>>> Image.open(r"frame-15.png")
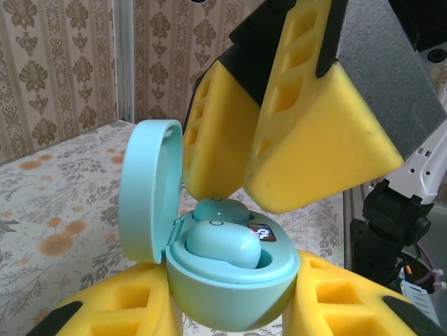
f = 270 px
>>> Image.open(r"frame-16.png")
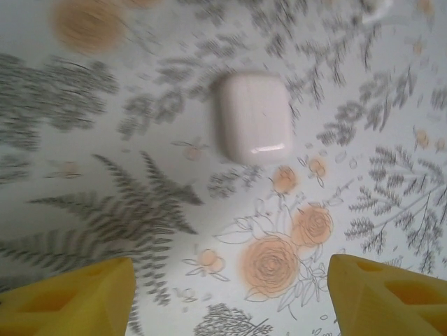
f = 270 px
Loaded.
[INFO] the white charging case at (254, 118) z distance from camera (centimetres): 17
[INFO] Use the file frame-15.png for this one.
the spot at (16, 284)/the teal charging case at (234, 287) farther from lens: spot at (16, 284)
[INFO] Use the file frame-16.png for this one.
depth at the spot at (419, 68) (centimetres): 22
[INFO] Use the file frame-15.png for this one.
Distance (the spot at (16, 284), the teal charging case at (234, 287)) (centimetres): 42
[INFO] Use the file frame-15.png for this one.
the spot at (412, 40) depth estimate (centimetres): 9
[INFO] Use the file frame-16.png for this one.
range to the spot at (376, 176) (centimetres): 21
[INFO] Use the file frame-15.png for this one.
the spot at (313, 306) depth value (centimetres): 6
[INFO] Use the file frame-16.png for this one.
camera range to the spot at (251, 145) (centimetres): 17
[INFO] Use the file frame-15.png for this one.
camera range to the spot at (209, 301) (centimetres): 6
